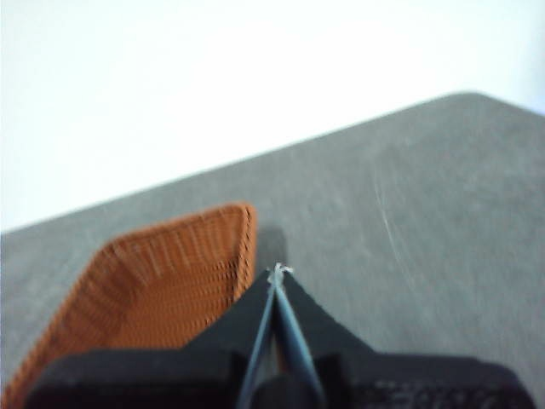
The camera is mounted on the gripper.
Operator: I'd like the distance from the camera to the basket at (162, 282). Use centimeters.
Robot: About 45.7 cm
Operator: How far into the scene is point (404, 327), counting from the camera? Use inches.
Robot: About 12.3 in
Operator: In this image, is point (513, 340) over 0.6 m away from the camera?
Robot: No
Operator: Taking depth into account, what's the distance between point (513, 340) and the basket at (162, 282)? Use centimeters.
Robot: About 35.7 cm
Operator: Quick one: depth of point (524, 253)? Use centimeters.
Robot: About 34.5 cm
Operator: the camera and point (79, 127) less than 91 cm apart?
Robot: Yes
